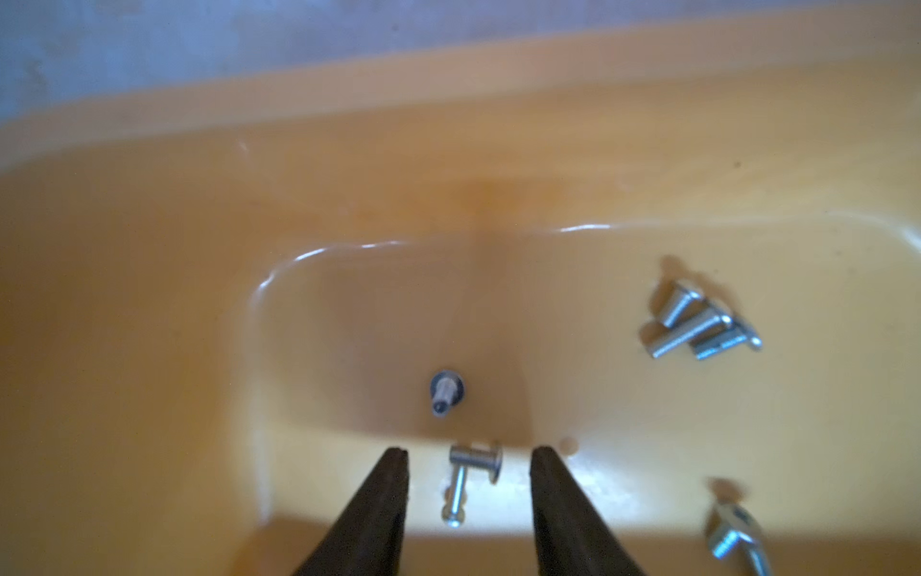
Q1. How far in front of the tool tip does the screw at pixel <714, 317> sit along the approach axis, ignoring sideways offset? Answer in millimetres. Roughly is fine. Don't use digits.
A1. Sixteen millimetres

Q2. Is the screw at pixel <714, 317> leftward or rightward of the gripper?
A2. Right

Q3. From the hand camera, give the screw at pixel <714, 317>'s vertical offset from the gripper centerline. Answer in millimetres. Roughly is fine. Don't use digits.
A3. Up by thirty-nine millimetres

